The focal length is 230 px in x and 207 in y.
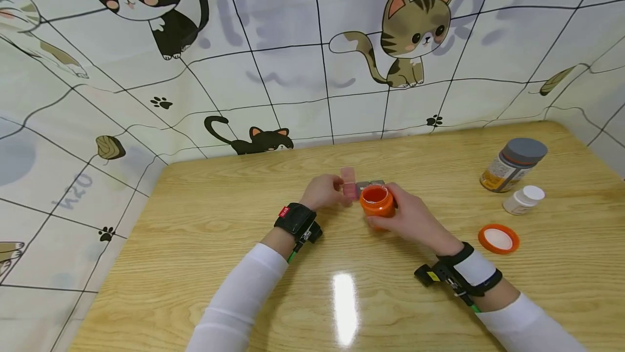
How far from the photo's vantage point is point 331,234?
1.467 feet

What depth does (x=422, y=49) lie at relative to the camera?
1.263ft

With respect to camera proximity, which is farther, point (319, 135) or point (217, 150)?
point (217, 150)

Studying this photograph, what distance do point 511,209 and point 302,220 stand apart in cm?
36.8

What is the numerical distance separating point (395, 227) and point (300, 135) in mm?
332

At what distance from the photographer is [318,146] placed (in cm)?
60.9

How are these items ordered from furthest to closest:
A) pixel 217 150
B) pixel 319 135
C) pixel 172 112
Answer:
pixel 217 150 → pixel 319 135 → pixel 172 112

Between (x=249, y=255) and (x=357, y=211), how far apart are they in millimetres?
233

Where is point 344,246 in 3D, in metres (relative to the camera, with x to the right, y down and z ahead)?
(0.067, 0.143, 0.429)

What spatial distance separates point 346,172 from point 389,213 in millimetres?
140

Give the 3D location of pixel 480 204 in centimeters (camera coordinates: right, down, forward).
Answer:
(32.1, 5.6, 43.3)

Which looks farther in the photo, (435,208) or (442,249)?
(435,208)

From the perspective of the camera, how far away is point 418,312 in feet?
1.125

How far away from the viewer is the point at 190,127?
535 millimetres

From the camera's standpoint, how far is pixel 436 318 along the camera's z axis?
33.4 cm

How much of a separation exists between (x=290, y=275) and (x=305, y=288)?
0.118ft

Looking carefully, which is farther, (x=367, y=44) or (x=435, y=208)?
(x=435, y=208)

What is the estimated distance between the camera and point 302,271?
412 mm

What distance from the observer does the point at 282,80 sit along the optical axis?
1.432ft

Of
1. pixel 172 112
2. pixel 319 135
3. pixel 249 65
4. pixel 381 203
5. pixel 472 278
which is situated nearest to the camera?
pixel 472 278

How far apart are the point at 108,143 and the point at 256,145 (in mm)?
309

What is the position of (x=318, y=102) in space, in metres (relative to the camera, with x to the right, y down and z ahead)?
(0.021, -0.173, 0.486)

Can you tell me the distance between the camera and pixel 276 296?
391 mm
